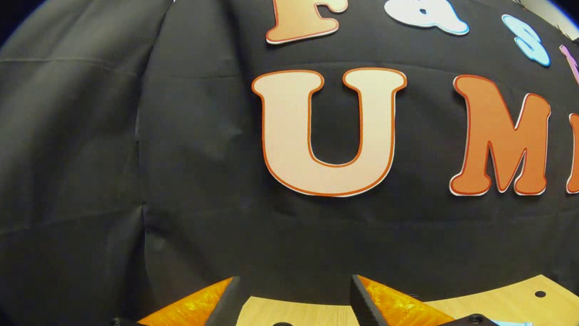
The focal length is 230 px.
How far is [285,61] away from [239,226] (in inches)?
19.37

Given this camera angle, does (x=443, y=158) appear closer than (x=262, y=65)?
Yes

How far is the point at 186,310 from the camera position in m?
0.085

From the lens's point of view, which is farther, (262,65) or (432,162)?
(262,65)

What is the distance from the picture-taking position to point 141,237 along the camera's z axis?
462mm

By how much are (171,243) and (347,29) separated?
2.494 feet

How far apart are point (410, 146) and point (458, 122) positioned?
14.3 cm

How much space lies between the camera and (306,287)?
1.787 ft

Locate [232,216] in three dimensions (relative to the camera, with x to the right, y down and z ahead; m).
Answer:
(-0.149, 0.157, 0.565)

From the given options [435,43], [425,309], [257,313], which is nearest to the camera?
[425,309]

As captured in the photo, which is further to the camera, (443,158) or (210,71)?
(210,71)

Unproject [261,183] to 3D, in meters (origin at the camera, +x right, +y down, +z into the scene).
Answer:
(-0.071, 0.057, 0.565)

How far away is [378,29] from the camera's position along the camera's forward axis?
1.428 feet

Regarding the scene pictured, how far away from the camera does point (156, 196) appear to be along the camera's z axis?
50.0 cm

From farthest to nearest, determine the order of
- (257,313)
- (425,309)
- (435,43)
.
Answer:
(257,313) > (435,43) > (425,309)

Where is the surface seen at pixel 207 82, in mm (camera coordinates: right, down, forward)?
(-224, -253, 562)

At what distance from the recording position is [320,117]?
0.490 metres

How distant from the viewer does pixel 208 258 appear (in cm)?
53.7

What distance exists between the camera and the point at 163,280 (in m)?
0.470

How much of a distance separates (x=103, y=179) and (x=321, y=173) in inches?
19.95

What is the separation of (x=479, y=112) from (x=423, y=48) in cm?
21.3

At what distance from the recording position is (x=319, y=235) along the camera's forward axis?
52.8 centimetres

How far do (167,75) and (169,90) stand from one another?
0.194 feet
